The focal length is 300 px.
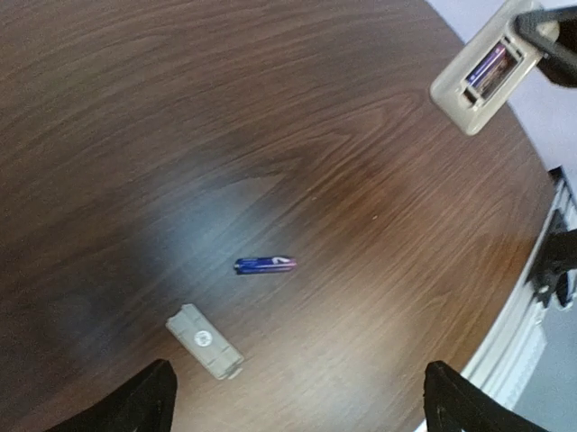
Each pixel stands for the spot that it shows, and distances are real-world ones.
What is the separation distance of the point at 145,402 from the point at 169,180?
176 mm

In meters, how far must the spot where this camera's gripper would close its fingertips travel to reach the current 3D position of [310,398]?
0.145

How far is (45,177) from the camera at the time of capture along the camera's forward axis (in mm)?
181

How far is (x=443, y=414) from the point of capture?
0.077m

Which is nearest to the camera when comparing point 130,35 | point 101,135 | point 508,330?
point 101,135

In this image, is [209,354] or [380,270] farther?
[380,270]

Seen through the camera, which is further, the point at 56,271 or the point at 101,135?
the point at 101,135

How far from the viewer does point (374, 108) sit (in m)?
0.302

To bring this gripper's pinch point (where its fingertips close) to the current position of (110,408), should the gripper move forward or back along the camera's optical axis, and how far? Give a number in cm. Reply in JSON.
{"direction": "back", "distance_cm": 3.5}

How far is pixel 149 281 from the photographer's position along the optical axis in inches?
7.68

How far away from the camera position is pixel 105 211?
19.4 cm

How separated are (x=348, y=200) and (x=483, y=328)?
0.718 feet

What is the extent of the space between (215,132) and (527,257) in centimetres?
43.1

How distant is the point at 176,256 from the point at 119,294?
5.1cm

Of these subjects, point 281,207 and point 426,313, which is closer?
point 281,207

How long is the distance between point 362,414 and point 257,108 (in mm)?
283

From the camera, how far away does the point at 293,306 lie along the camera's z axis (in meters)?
0.225

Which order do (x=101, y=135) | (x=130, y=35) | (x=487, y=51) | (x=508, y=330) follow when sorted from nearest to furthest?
(x=487, y=51) → (x=101, y=135) → (x=130, y=35) → (x=508, y=330)

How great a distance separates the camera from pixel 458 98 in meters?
0.176

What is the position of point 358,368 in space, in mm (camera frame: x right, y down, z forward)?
(52, 119, 230)

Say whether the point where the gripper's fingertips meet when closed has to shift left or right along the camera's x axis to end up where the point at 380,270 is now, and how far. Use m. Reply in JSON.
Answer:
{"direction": "right", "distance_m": 0.073}

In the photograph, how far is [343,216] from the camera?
0.257 m

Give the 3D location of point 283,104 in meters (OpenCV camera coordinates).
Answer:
(-0.012, -0.111, 0.265)

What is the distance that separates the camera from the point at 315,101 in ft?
0.912

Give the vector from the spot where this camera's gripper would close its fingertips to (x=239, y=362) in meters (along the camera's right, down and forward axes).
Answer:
(-0.042, 0.045, 0.107)

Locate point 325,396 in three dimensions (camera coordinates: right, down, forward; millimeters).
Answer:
(24, 137, 215)

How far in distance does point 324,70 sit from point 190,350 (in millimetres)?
290
